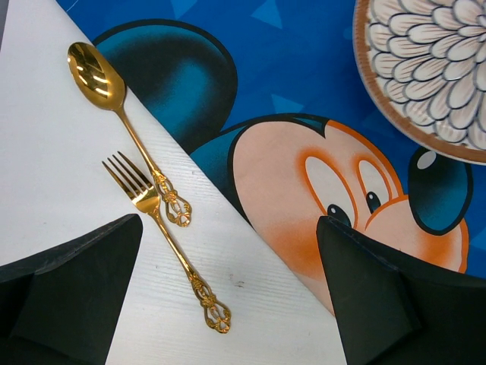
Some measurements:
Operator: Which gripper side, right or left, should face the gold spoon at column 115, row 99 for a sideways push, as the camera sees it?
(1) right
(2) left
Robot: 2
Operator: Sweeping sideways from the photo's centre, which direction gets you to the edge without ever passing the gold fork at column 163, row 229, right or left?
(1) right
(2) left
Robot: 1
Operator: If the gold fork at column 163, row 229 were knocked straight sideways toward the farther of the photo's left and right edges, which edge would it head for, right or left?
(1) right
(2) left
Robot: 1
